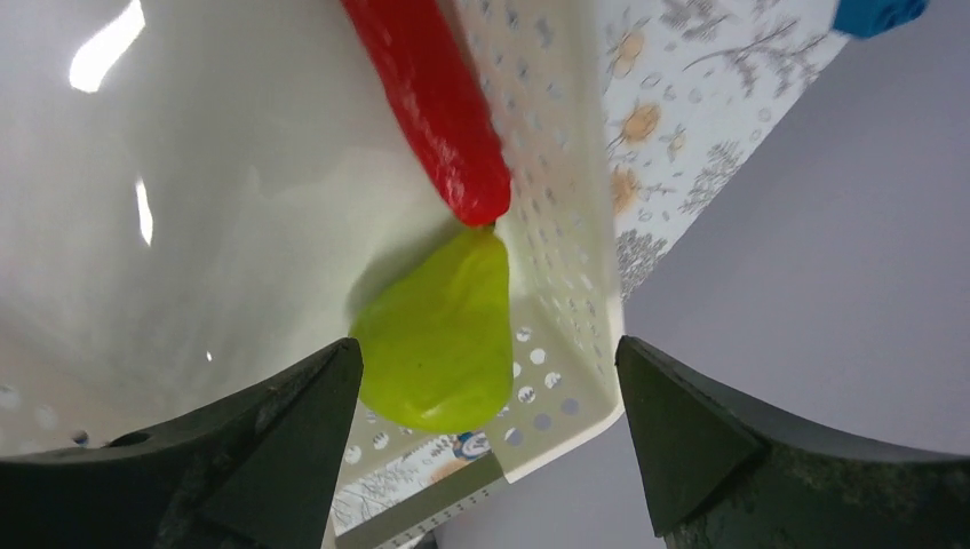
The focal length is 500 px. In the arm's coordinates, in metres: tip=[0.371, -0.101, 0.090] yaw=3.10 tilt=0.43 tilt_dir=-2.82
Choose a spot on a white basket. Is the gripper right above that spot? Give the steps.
White basket: at (150, 325)
Where the gripper would land: (409, 200)
Offset right in the picture ≈ -0.111 m
Offset up in the picture ≈ -0.031 m
Picture right, in the arm's axes = (cos(yaw), sin(yaw)) = (cos(3.10), sin(3.10)) = (-0.999, 0.042)
Picture up, in the arm's axes = (-sin(yaw), cos(yaw)) = (-0.042, -0.999)
Move = offset right × picture right + offset up × picture up = -0.111 × (-0.999, 0.042) + (-0.031) × (-0.042, -0.999) = (0.112, 0.026) m
Target = tip + move = (0.371, -0.101) + (0.112, 0.026) = (0.483, -0.075) m
Distance to move = √(0.112² + 0.026²) = 0.115 m
Lined up (within 0.02 m)? 0.115 ≥ 0.02, so no
